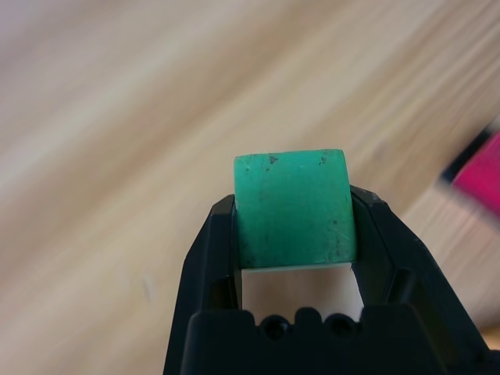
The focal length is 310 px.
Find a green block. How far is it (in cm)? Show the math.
Location: (292, 195)
Endpoints: (237, 213), (351, 205)
Size in the image = √((351 − 237)² + (213 − 205)²) = 114 px
True size ≈ 3.8 cm
Depth = focal length × true size ÷ size in the image = 310 × 3.8 ÷ 114 = 10.3 cm
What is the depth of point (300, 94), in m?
0.209
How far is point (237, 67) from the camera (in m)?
0.226
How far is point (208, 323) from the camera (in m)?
0.062
